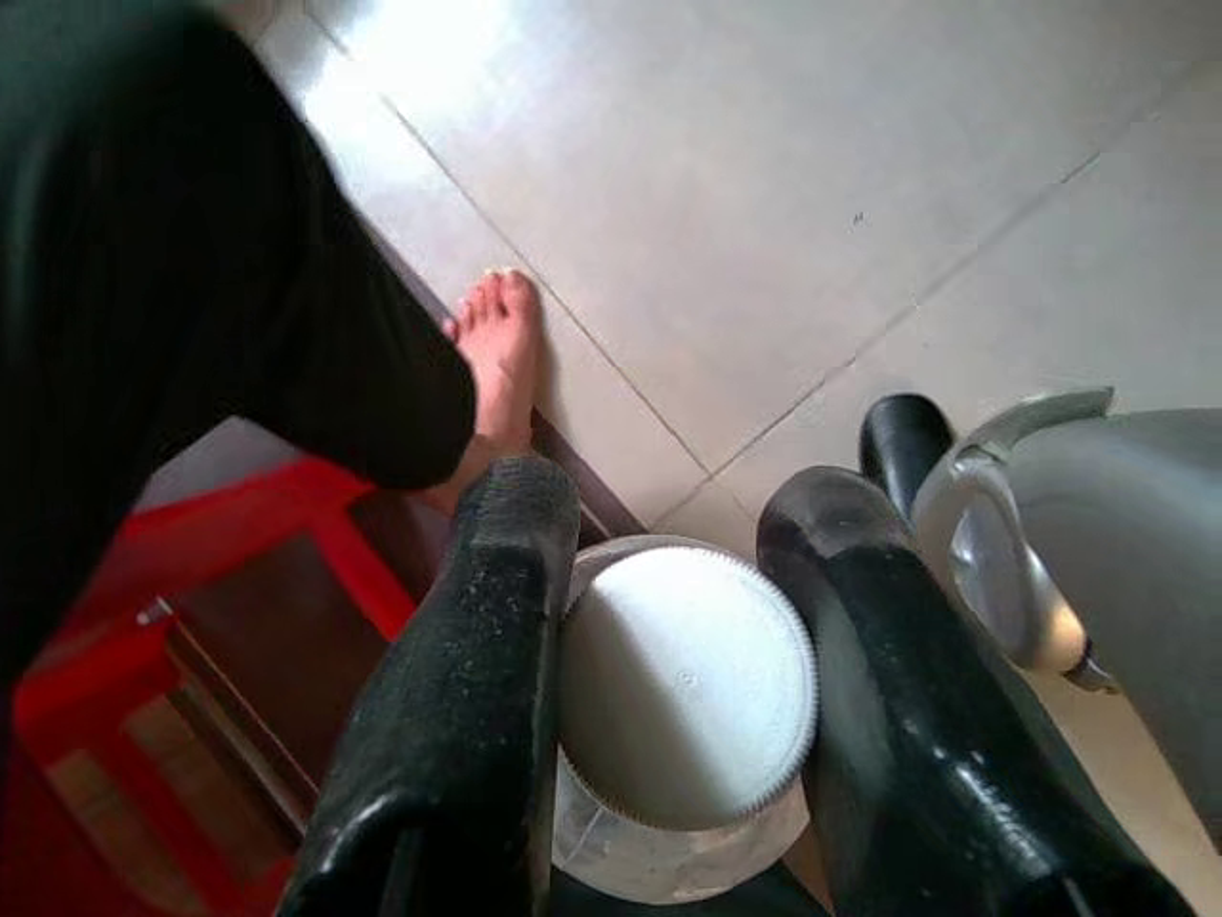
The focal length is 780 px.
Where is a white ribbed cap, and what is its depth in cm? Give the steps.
Position in the image: (690, 702)
Edge pixels: (688, 549), (688, 830)
Span in pixels = 830 - 549 = 281 px
True span ≈ 2.7 cm
Depth = focal length · true span / span in pixels = 780 · 2.7 / 281 = 7.5 cm
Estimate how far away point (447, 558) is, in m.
0.08
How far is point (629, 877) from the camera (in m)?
0.10
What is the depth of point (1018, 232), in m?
0.58
